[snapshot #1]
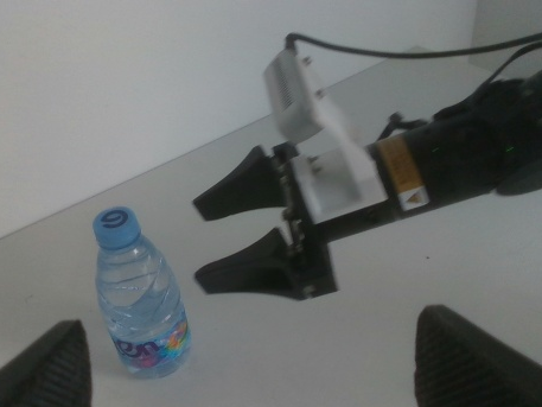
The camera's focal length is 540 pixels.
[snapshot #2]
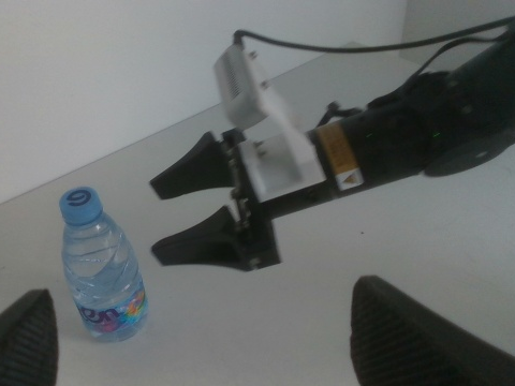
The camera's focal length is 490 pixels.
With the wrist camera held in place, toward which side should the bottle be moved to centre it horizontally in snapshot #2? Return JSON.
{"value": "right"}

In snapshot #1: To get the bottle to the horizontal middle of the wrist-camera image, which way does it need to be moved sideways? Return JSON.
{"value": "right"}

